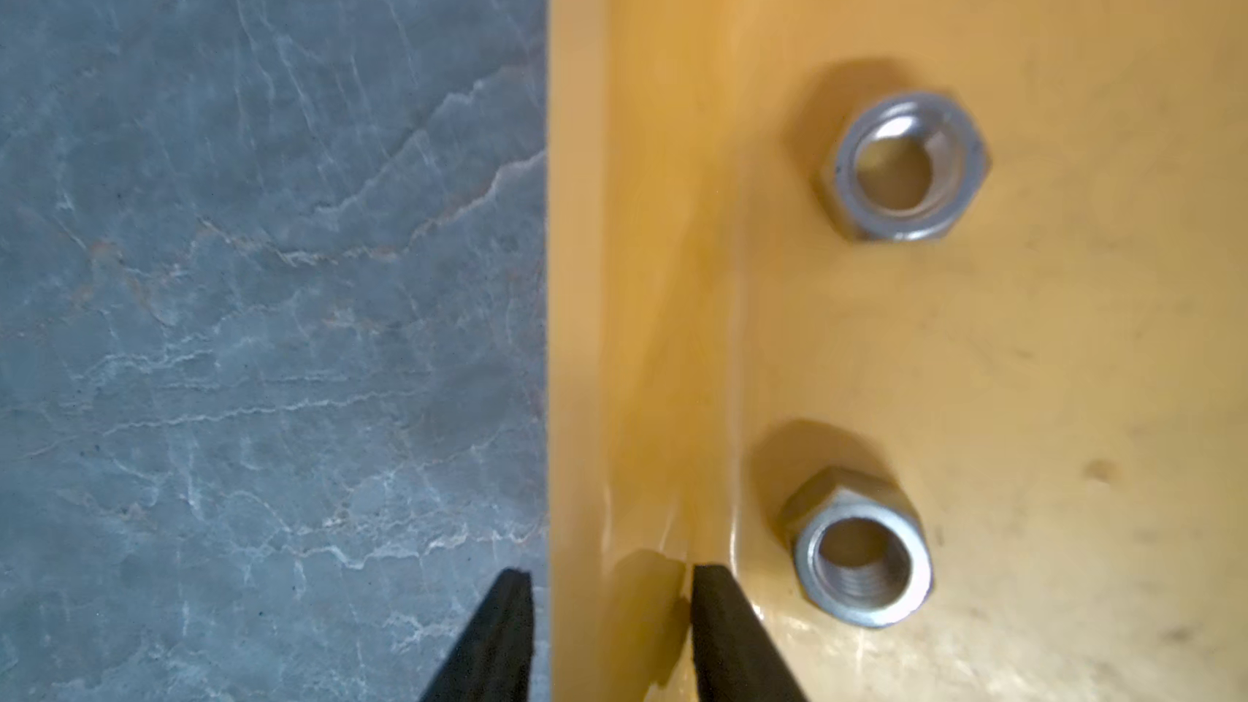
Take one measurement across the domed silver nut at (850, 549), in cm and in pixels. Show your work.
Real size ≈ 2.5 cm
Opposite edges: (795, 564), (922, 530)
Size in the image = √((922 − 795)² + (564 − 530)²) = 131 px
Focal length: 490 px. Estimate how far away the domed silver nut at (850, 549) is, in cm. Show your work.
Depth = focal length × real size ÷ size in the image = 490 × 2.5 ÷ 131 = 9.4 cm
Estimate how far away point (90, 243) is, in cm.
15.7
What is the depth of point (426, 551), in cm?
13.4
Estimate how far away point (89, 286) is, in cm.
15.9
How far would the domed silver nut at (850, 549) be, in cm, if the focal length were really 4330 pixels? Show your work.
Depth = focal length × real size ÷ size in the image = 4330 × 2.5 ÷ 131 = 82.6 cm
